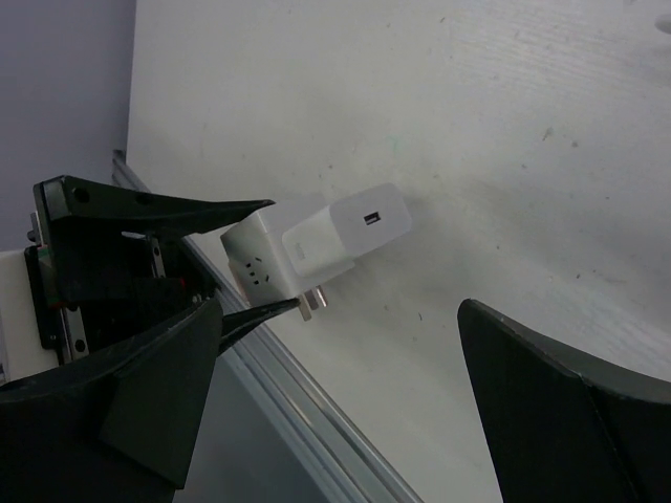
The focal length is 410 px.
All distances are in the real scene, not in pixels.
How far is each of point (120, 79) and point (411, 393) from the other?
2.191 ft

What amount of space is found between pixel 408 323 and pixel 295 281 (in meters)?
0.097

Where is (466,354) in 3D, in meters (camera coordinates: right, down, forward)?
(0.042, 0.033, 0.142)

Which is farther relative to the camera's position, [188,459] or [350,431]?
[350,431]

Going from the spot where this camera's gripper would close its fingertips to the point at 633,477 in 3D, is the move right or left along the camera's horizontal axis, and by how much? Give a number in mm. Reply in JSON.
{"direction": "right", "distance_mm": 46}

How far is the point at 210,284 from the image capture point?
1.659ft

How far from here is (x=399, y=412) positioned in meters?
0.315

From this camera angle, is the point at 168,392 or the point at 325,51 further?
the point at 325,51

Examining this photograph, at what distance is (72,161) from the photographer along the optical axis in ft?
2.230

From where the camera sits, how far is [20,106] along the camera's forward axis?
59.8cm

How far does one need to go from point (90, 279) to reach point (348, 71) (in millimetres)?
230

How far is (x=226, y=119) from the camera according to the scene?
449 mm

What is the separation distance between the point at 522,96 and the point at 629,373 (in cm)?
19.0

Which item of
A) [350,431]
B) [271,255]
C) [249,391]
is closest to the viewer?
[271,255]

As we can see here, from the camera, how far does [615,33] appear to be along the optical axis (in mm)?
192

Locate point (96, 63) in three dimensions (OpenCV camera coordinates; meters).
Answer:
(-0.381, -0.301, 0.629)

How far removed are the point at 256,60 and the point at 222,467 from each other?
0.505 meters

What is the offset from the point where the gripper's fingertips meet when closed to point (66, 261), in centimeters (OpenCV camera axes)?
(-13.1, -1.6, 4.6)

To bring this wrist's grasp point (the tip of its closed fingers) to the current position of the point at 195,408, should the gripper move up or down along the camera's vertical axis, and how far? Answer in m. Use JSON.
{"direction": "down", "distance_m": 0.027}

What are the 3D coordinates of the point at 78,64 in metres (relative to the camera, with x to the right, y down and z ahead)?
(-0.402, -0.293, 0.615)

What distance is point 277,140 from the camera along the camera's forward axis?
0.388m

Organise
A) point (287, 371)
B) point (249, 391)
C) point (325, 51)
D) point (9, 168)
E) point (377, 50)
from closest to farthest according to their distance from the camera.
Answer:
1. point (377, 50)
2. point (325, 51)
3. point (287, 371)
4. point (249, 391)
5. point (9, 168)

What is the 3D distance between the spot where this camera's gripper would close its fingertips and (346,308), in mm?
197

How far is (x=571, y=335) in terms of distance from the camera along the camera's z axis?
0.724 ft

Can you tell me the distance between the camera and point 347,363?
353mm

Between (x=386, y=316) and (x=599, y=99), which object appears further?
(x=386, y=316)

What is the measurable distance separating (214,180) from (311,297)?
0.890 feet
